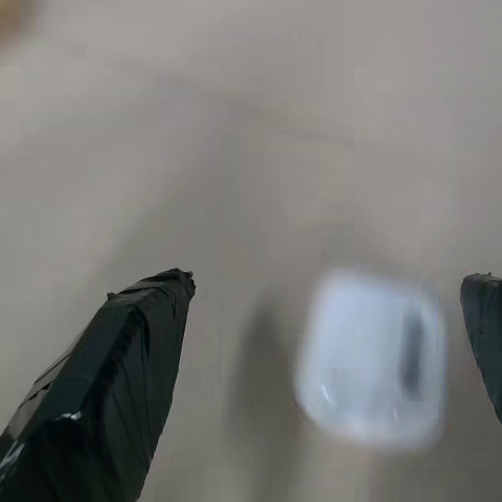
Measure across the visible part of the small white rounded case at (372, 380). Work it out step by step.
True size ≈ 5.7 cm
Edge pixels: (358, 443), (396, 280)
Size in pixels = √((396 − 358)² + (443 − 280)²) = 167 px
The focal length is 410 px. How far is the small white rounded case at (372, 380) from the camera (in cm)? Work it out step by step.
Distance from the camera = focal length × true size ÷ size in pixels = 410 × 5.7 ÷ 167 = 14.0 cm
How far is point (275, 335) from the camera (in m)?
0.136
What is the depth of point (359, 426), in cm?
12.2
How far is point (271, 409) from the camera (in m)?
0.123
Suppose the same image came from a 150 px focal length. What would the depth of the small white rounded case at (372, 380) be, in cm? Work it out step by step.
Distance from the camera = focal length × true size ÷ size in pixels = 150 × 5.7 ÷ 167 = 5.1 cm
